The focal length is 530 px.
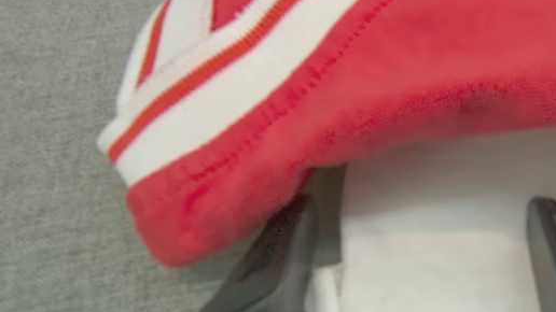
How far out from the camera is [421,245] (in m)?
0.099

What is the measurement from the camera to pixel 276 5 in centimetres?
10.7

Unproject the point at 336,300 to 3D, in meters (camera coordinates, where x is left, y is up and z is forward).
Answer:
(-0.011, -0.027, 0.096)

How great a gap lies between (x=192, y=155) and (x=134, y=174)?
0.48 inches

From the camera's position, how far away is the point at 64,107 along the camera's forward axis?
153 millimetres

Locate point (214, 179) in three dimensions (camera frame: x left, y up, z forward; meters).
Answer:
(0.010, -0.004, 0.095)

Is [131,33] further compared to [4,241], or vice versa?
[131,33]

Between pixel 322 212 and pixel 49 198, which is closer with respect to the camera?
pixel 322 212

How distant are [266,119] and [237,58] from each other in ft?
0.051

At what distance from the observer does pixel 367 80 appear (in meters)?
0.088

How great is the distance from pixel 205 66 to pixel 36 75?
0.260 ft

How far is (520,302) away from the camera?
0.292ft

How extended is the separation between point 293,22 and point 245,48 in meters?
0.010

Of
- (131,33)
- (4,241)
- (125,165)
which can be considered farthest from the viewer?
(131,33)

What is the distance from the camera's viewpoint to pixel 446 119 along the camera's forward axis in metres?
0.078

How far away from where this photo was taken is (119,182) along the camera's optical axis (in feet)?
0.434

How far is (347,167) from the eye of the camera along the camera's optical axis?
112mm

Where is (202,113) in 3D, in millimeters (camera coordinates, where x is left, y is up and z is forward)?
(13, 7, 100)

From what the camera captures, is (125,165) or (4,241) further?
(4,241)

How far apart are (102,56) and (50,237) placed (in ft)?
0.194

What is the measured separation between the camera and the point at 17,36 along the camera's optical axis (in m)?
0.179

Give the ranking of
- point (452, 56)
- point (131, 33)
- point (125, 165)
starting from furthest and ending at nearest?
point (131, 33) → point (125, 165) → point (452, 56)
